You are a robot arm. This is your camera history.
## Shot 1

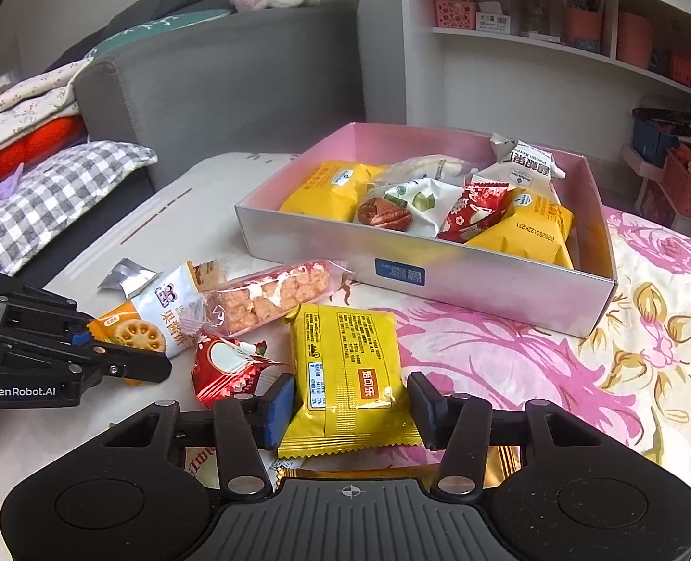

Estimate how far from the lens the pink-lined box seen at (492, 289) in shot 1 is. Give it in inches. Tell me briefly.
7.6 inches from the camera.
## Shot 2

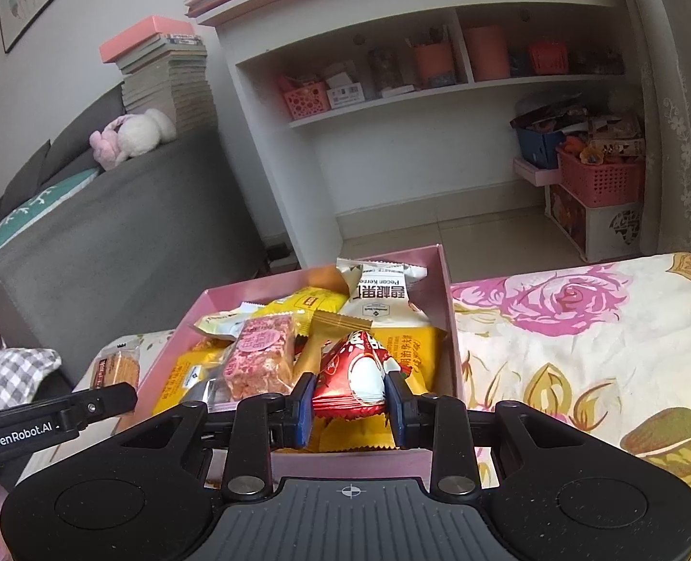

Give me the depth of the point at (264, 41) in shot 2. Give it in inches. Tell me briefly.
I'd estimate 22.5 inches.
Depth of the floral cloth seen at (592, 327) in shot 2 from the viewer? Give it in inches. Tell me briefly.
Roughly 9.0 inches.
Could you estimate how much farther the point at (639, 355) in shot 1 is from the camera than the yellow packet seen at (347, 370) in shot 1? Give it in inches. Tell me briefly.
It's 1.1 inches deeper.
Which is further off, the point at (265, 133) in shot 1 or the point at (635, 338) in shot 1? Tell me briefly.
The point at (265, 133) in shot 1, by depth.
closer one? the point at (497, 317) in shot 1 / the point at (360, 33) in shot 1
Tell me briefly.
Should be the point at (497, 317) in shot 1.
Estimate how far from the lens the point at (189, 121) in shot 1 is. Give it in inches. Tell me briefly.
The point at (189, 121) in shot 1 sits about 20.5 inches away.
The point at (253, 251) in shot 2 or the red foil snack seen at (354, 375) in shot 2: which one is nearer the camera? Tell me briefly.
The red foil snack seen at (354, 375) in shot 2 is closer to the camera.
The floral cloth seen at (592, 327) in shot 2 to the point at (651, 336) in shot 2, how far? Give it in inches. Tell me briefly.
roughly 2.1 inches
